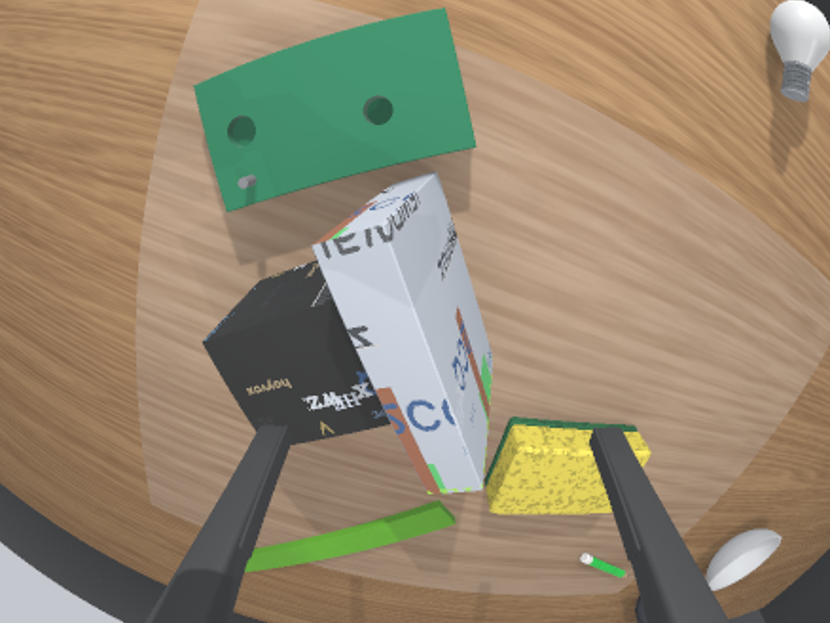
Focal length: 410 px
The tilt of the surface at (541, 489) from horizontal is 0°.
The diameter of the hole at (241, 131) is 1.3 centimetres.
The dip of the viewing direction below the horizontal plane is 65°.
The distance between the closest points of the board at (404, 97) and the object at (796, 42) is 16.7 centimetres.
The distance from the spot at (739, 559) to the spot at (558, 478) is 39.3 centimetres.
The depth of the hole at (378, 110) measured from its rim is 1.2 centimetres.
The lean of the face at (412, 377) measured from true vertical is 79°.
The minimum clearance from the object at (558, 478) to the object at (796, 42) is 21.2 centimetres.
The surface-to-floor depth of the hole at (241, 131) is 0.6 centimetres.
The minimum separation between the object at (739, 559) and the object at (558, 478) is 24.0 centimetres.
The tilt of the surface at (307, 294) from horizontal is 90°.
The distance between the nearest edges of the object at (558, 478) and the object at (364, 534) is 3.4 centimetres.
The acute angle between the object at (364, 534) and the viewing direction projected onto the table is 59°.
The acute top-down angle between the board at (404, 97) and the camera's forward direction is 75°.
